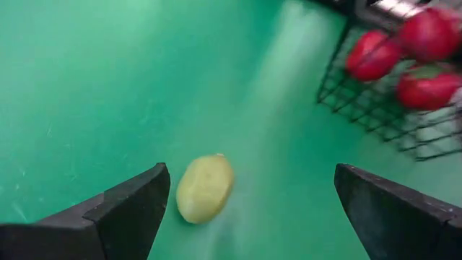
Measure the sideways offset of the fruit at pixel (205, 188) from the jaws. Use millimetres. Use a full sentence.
In the left-right direction, the fruit at pixel (205, 188) is displaced from the claw by 31 mm to the left.
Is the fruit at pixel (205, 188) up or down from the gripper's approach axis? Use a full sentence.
In the gripper's frame, the vertical direction toward the fruit at pixel (205, 188) is down.
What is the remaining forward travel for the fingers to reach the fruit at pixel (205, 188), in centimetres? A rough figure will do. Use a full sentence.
For the fingertips to be even with the fruit at pixel (205, 188), the arm must advance 6 cm.
